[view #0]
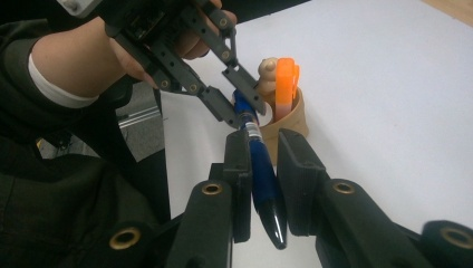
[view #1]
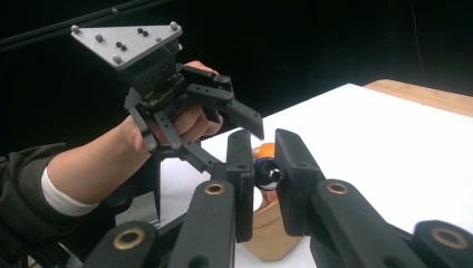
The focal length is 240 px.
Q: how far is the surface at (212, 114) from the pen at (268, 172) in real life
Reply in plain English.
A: The distance is about 0.186 metres.
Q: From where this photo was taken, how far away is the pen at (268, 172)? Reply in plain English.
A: I'd estimate 0.086 metres.
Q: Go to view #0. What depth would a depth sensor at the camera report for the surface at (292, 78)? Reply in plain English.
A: I'd estimate 0.207 metres.
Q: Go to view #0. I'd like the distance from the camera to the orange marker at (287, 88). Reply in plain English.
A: Somewhere near 0.213 metres.
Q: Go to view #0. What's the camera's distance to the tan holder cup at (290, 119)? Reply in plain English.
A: Close to 0.238 metres.
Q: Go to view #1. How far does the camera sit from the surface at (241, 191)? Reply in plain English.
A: About 0.075 metres.
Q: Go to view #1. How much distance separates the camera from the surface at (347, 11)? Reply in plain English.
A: It's about 1.132 metres away.
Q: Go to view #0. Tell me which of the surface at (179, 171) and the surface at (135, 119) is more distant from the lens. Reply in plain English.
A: Probably the surface at (135, 119).
